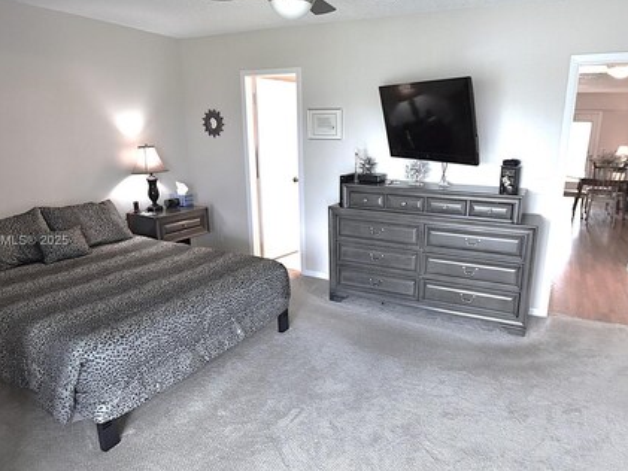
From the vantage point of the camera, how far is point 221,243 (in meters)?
5.32

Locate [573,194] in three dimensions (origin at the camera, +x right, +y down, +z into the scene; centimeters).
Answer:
(523, -83, 846)

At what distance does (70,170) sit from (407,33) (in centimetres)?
315

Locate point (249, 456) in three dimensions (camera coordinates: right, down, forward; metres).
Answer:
(-0.30, 1.08, 2.18)

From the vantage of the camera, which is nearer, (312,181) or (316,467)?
(316,467)

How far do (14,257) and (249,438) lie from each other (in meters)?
2.27

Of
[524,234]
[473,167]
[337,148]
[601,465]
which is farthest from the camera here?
[337,148]

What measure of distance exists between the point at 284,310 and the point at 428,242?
1244 mm

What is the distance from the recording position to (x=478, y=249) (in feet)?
10.6

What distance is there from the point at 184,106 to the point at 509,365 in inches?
166

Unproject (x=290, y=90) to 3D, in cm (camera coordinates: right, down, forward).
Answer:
(-26, -170, 525)

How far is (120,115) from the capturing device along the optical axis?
4.45 metres

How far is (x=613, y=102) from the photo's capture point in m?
8.74

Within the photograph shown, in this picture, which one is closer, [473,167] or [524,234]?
[524,234]

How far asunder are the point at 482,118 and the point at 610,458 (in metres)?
2.51

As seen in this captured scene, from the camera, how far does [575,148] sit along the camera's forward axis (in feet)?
31.3

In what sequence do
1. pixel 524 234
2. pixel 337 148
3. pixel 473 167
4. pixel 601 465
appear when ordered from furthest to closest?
pixel 337 148 → pixel 473 167 → pixel 524 234 → pixel 601 465

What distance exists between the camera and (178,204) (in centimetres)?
493

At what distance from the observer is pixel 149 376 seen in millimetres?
2380

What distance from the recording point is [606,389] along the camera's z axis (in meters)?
2.52

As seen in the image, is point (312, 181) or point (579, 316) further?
point (312, 181)

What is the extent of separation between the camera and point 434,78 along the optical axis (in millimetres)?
3627

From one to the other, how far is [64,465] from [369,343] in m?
1.92
